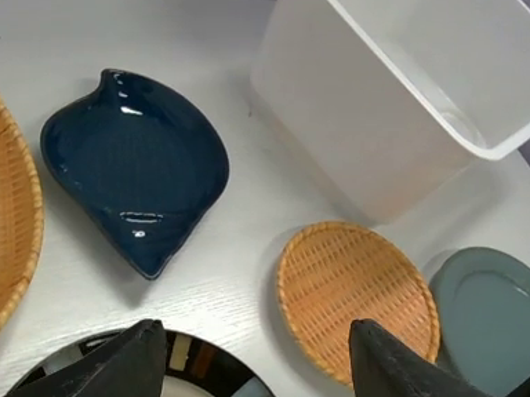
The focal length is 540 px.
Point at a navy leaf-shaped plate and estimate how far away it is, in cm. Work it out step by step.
Pixel: (131, 149)
Edge pixels: (86, 97), (196, 224)
Size in the image = sqrt((196 - 86)^2 + (224 - 97)^2) = 168 px
Real size: about 15.1 cm
Distance from the camera = focal length * real size / size in the image = 540 * 15.1 / 168 = 48.5 cm
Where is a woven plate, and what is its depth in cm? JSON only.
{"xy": [344, 276], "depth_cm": 52.4}
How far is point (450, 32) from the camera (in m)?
0.719
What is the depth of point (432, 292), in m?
0.566
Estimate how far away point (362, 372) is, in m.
0.133
